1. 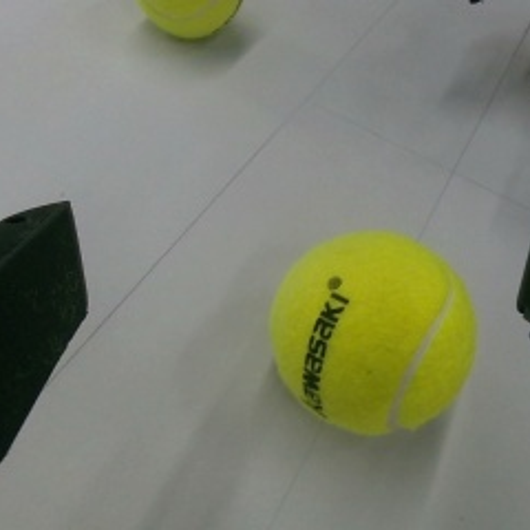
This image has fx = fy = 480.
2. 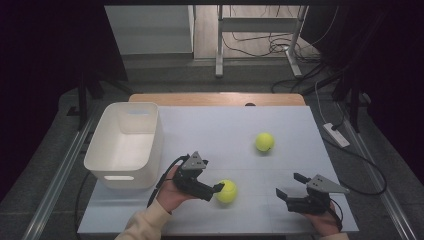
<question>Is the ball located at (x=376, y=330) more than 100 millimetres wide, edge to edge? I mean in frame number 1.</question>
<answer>no</answer>
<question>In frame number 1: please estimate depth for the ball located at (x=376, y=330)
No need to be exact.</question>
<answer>133 millimetres</answer>
